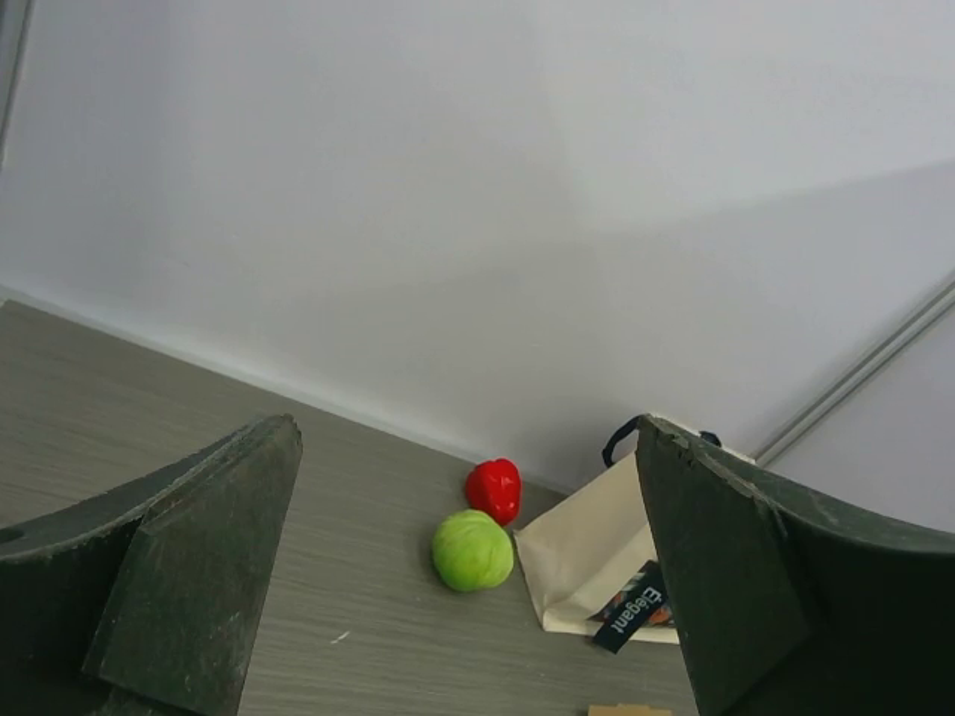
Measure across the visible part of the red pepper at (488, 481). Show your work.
Physical span ≈ 7.5 cm
Endpoints: (472, 472), (518, 500)
Span in the image = √((518 − 472)² + (500 − 472)²) = 54 px
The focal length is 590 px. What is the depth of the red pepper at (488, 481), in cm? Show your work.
Depth = focal length × physical span ÷ span in the image = 590 × 7.5 ÷ 54 = 81.9 cm
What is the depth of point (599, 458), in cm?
101.6
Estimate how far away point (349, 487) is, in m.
0.739
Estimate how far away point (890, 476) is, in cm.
87.2
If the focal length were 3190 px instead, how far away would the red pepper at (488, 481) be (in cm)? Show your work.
Depth = focal length × physical span ÷ span in the image = 3190 × 7.5 ÷ 54 = 443.1 cm
